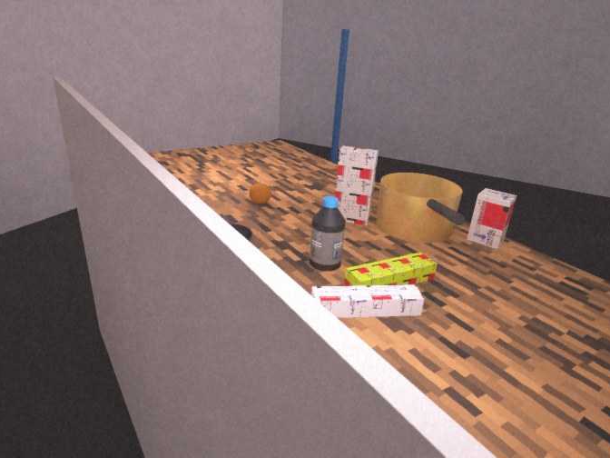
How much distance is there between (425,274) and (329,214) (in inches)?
8.97

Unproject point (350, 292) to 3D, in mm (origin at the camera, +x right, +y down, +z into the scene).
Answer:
(81, 111, 729)

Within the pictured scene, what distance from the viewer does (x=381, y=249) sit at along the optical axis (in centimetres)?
96.6

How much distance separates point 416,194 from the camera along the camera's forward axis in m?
1.157

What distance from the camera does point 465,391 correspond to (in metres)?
0.586

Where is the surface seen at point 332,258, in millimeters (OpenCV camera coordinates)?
(58, 60, 851)

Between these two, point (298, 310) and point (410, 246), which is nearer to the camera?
point (298, 310)

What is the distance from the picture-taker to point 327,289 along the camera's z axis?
732 mm

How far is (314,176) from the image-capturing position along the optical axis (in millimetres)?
1430

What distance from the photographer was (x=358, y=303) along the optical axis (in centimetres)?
71.2

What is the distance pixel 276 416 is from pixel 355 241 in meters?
0.679

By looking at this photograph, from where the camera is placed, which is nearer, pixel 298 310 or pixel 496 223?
pixel 298 310

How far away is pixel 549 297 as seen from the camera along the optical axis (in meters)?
0.820

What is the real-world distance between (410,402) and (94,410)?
58.90 inches

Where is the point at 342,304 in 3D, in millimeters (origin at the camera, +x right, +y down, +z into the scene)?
(65, 129, 710)

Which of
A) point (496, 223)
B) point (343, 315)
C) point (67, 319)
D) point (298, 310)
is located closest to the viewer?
point (298, 310)

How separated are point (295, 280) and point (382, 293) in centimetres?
18.1

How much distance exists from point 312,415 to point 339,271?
0.580 meters

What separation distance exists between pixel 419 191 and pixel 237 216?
1.652 feet

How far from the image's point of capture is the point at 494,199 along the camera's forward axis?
970 millimetres

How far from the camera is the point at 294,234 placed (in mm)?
1008

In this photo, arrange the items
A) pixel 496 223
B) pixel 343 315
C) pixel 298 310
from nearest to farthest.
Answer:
1. pixel 298 310
2. pixel 343 315
3. pixel 496 223
